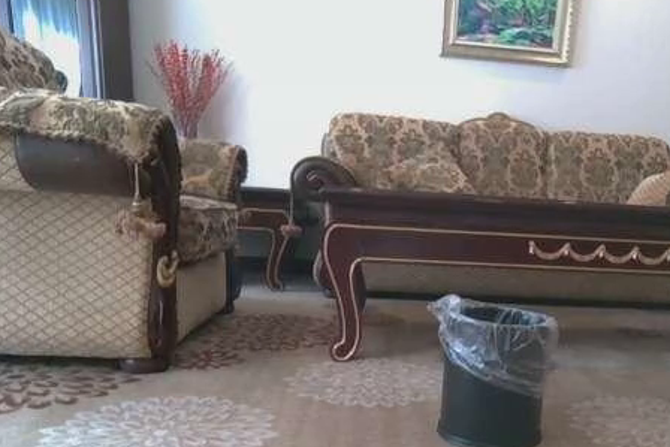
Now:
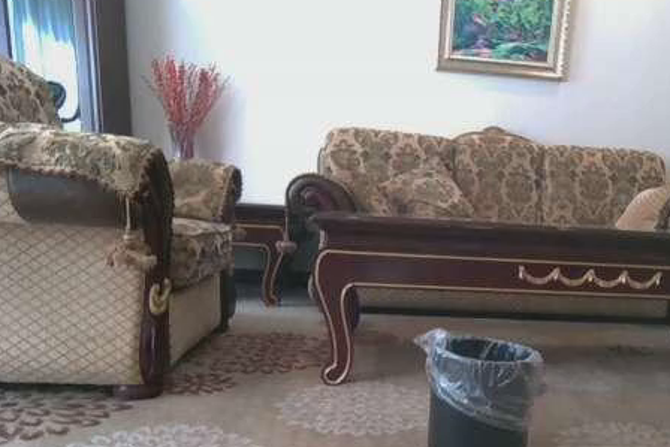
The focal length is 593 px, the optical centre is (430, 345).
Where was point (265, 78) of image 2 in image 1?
[269, 64]
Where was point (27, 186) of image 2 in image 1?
[35, 150]
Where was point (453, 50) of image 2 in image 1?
[458, 35]
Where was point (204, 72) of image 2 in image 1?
[207, 57]
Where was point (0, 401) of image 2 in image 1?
[7, 373]
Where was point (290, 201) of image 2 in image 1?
[295, 184]
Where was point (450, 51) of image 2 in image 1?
[455, 36]
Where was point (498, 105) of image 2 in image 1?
[502, 91]
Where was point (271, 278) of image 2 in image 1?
[276, 262]
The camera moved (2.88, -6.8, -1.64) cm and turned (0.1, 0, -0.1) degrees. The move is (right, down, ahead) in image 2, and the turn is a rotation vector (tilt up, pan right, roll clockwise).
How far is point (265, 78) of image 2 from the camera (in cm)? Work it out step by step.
Same point in image 1: (269, 64)
Lens distortion: small
Corrected for the turn = (269, 64) rotated by (-0.1, 0, 0.1) degrees = (270, 65)
Parallax in y = 65 - 78 = -13 px
Pixels from centre = 65 - 345 = -280 px
Depth = (focal length · move down - pixels from centre · move ahead) / parallax = (593 · (-6.8) - (-280) · (-1.64)) / (-13) = (-4032.4 - 459.2) / (-13) = -4491.6 / (-13) = 345.5 cm
